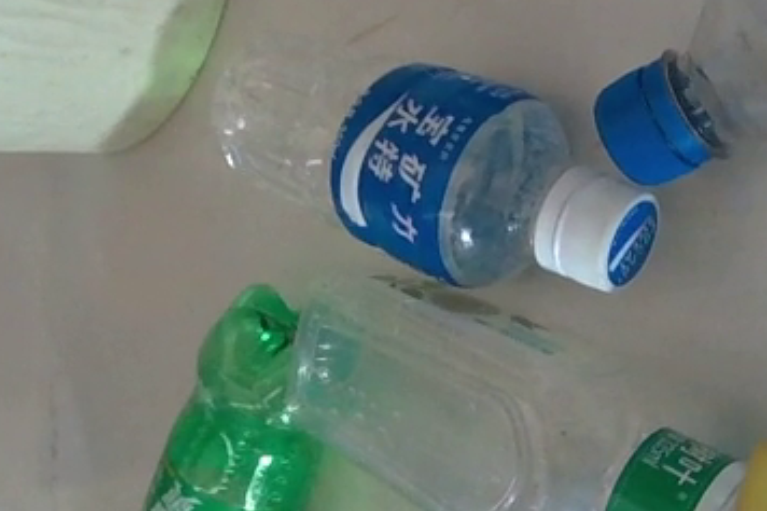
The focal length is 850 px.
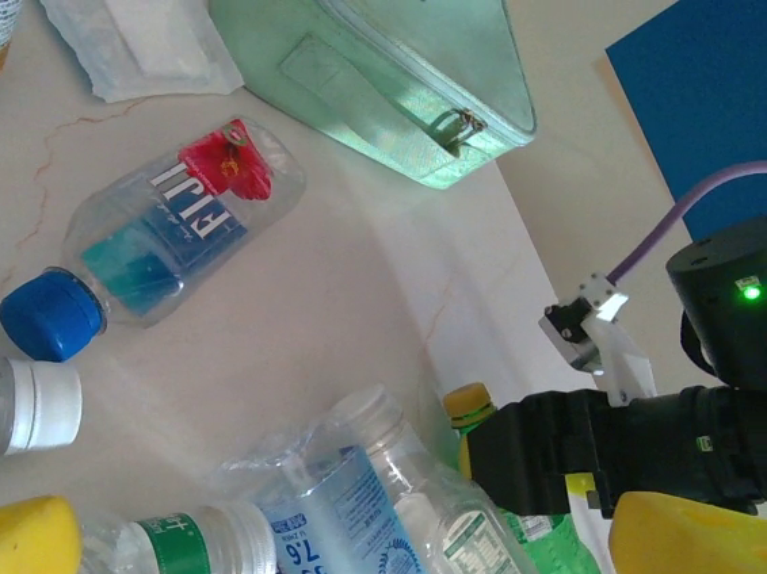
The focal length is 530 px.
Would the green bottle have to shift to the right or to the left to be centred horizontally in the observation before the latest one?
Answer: right
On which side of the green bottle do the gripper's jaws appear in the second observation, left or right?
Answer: left
